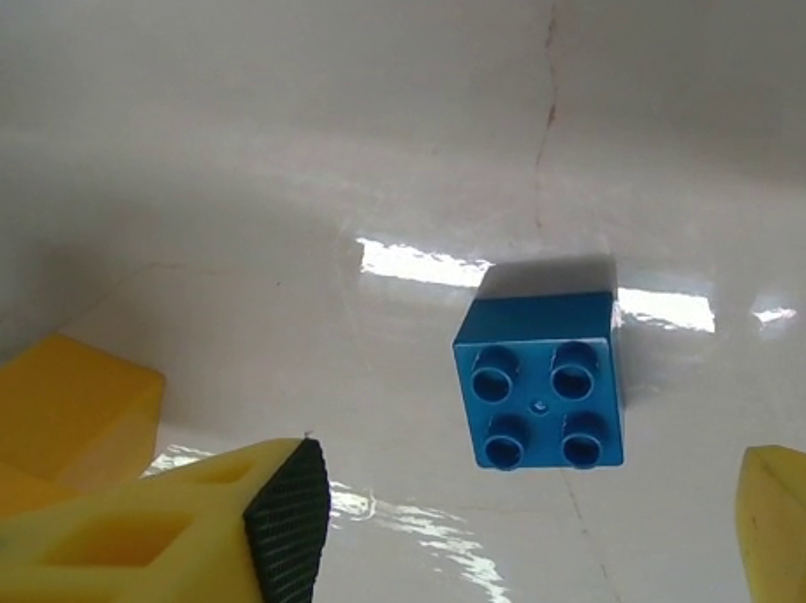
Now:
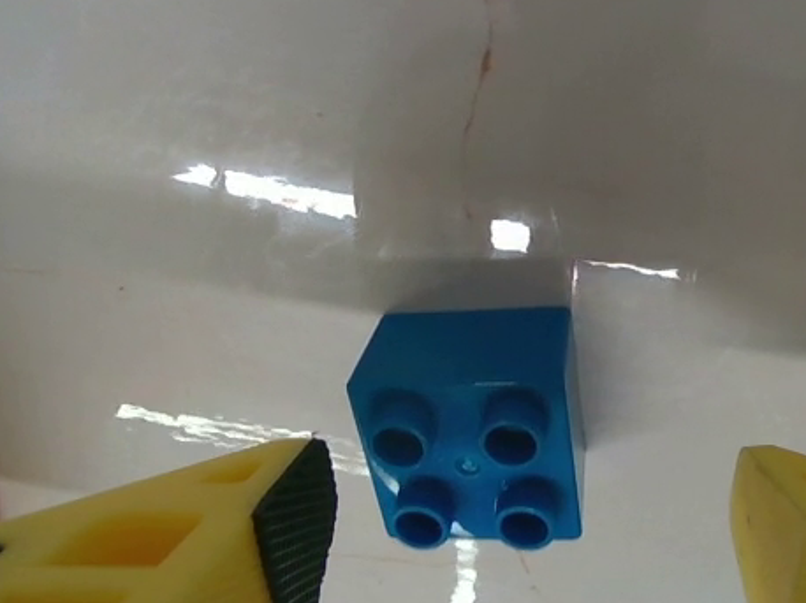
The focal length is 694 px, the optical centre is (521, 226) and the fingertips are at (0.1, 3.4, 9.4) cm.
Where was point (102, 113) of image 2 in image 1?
[277, 153]
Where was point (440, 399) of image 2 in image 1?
[521, 354]
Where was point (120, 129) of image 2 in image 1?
[289, 164]
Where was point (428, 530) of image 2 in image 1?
[510, 454]
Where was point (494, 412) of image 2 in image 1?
[561, 360]
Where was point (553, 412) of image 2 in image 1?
[603, 362]
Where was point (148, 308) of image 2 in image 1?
[298, 298]
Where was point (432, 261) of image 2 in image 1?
[511, 258]
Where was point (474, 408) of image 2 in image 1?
[545, 360]
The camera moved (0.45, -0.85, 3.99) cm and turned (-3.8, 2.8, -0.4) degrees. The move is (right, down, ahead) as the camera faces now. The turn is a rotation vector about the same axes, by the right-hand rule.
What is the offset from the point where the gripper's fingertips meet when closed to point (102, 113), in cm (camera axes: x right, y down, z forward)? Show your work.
Match in image 1: (277, 153)
Lens distortion: small
Corrected for the turn = (277, 153) rotated by (3.8, -2.8, 0.4) degrees = (236, 102)
Parallax in x = 236 - 102 = 134 px
Pixels from centre = 236 - 521 = -285 px
Depth = (focal length × move right - pixels from centre × move ahead) / parallax = (694 × 0.45 - (-285) × 3.99) / 134 = (312.3 - (-1137.15)) / 134 = 1449.45 / 134 = 10.8 cm
Right of the camera = (x - centre x) × depth / focal length = (102 - 521) × 10.8 / 694 = -6.5 cm
Down from the camera = (y - centre y) × depth / focal length = (113 - 226) × 10.8 / 694 = -1.8 cm
Offset = (right, down, depth) - fingertips = (-6.5, -1.8, 10.8) - (0.1, 3.4, 9.4) = (-6.6, -5.2, 1.4) cm
Between the fingers? no
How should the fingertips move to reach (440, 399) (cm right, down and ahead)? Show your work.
Match in image 1: (521, 354)
Lens distortion: small
Corrected for the turn = (521, 354) rotated by (3.8, -2.8, 0.4) degrees = (486, 307)
Parallax in y = 307 - 399 = -92 px
Pixels from centre = 307 - 226 = 81 px
Depth = (focal length × move down - pixels from centre × move ahead) / parallax = (694 × (-0.85) - 81 × 3.99) / (-92) = (-589.9 - 323.19) / (-92) = -913.09 / (-92) = 9.9 cm
Right of the camera = (x - centre x) × depth / focal length = (440 - 521) × 9.9 / 694 = -1.2 cm
Down from the camera = (y - centre y) × depth / focal length = (399 - 226) × 9.9 / 694 = 2.5 cm
Offset = (right, down, depth) - fingertips = (-1.2, 2.5, 9.9) - (0.1, 3.4, 9.4) = (-1.3, -0.9, 0.5) cm
Between the fingers? maybe
